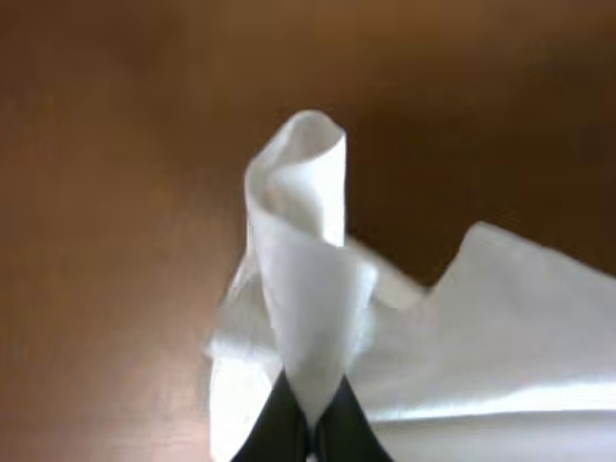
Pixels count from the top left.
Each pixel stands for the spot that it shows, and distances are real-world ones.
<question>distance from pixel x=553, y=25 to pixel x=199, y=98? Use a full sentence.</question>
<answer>The actual distance between pixel x=553, y=25 and pixel x=199, y=98 is close to 151 millimetres.</answer>
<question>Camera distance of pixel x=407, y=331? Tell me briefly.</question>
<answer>In camera coordinates, pixel x=407, y=331 has a depth of 201 millimetres.</answer>
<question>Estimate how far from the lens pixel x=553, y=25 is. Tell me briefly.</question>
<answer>Looking through the camera, pixel x=553, y=25 is about 157 millimetres away.</answer>
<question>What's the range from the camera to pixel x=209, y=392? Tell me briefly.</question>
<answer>The depth of pixel x=209, y=392 is 239 millimetres.</answer>
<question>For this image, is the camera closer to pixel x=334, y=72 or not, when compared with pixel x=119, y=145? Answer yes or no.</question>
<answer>Yes.</answer>
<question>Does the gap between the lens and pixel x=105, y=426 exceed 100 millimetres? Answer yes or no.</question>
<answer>Yes.</answer>
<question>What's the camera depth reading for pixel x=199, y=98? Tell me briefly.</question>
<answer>Judging by eye, pixel x=199, y=98 is 194 millimetres from the camera.</answer>
